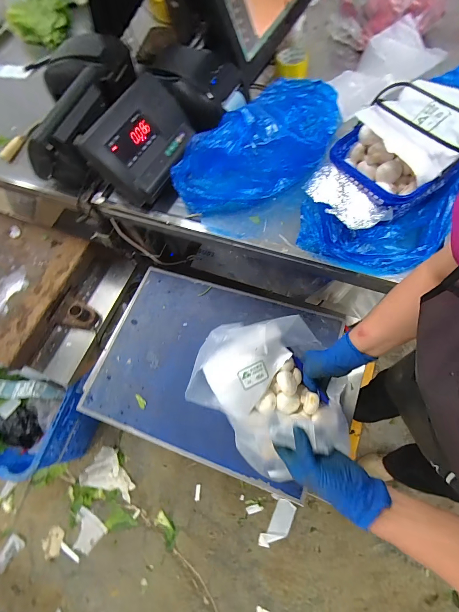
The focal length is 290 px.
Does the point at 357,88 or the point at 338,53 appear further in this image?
the point at 338,53

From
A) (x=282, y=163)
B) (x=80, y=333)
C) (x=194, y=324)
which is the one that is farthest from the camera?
(x=80, y=333)

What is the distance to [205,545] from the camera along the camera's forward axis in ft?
3.553

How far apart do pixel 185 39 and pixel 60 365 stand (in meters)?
1.240

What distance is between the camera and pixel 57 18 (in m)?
1.069

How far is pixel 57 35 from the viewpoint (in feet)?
3.492

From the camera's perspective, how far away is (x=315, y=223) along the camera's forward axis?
0.593 metres

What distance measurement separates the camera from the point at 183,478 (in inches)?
46.35

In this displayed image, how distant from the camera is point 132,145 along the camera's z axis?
25.59 inches

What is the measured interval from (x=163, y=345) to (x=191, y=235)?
12.09 inches

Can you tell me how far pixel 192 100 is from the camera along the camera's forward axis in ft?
2.225

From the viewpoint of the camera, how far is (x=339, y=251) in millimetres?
565

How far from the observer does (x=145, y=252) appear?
0.912m

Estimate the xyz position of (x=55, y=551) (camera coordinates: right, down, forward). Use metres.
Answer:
(-0.695, 0.985, 1.113)

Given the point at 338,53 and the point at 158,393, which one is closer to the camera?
the point at 158,393

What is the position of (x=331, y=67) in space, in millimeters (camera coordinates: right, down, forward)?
(309, -725, 890)

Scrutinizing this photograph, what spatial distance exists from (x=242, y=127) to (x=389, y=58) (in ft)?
1.764

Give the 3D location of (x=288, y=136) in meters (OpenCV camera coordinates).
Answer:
(0.118, -0.337, 0.579)

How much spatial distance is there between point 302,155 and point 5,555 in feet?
5.850

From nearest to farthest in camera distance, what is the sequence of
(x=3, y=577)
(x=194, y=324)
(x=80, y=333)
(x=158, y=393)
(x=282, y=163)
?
1. (x=282, y=163)
2. (x=158, y=393)
3. (x=194, y=324)
4. (x=80, y=333)
5. (x=3, y=577)

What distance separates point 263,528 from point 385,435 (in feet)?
2.014

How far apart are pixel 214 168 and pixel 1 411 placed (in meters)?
1.186

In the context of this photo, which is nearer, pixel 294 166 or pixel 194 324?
pixel 294 166
